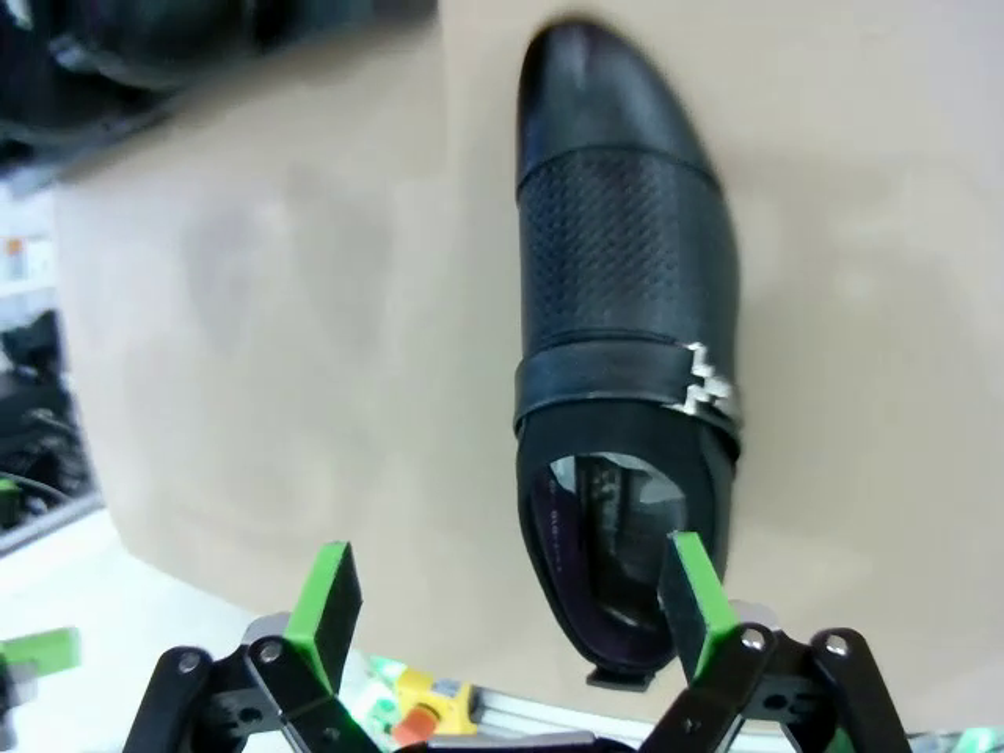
What does the shoe located at (626, 314) measure across?
About 8.1 cm
